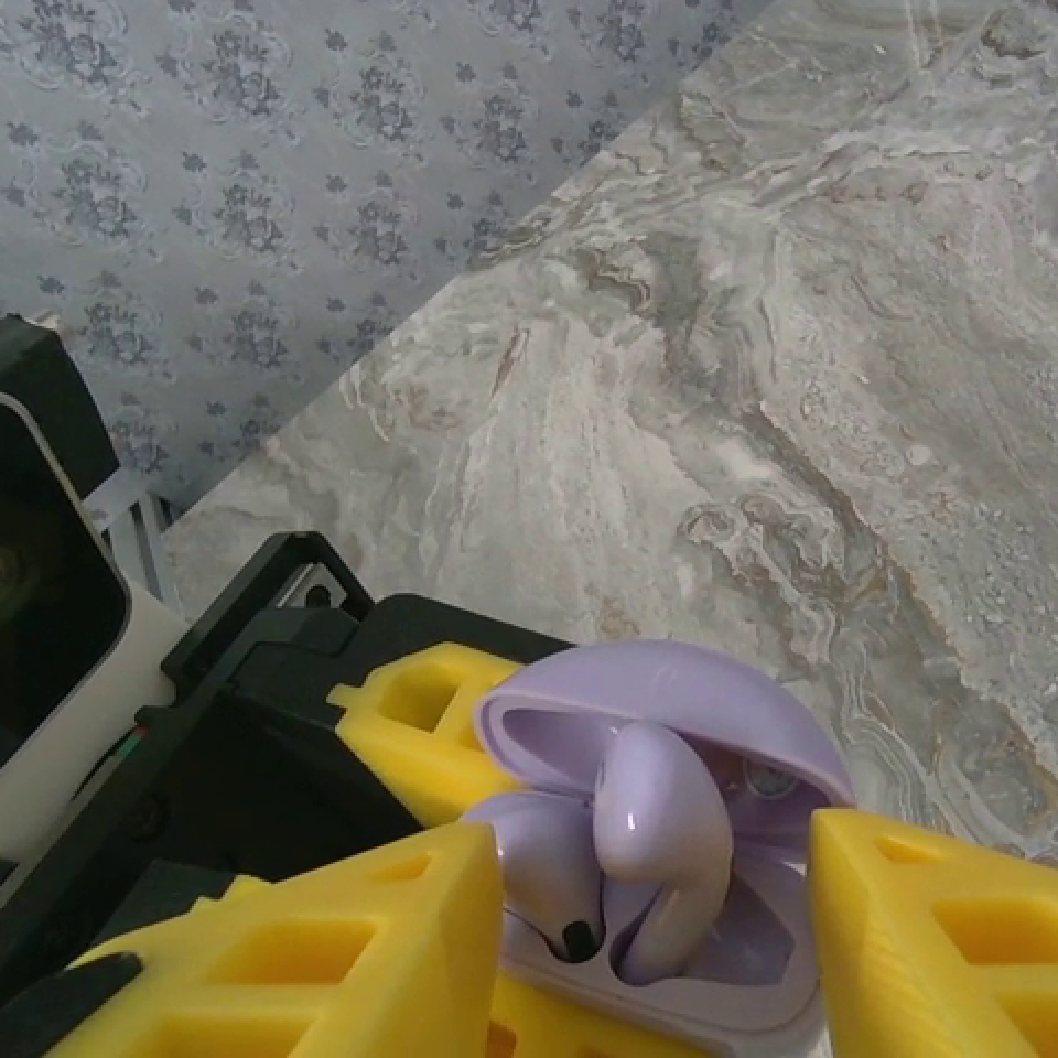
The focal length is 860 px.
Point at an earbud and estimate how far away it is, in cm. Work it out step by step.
Location: (662, 814)
Edge pixels: (597, 860), (732, 837)
Size in pixels = sqrt((732 - 597)^2 + (860 - 837)^2) = 137 px
Physical size: about 1.5 cm
Depth = focal length * physical size / size in pixels = 860 * 1.5 / 137 = 9.4 cm
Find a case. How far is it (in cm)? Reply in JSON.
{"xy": [750, 992], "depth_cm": 9.9}
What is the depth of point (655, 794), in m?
0.090
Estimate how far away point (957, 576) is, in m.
0.337
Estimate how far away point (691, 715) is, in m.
0.097
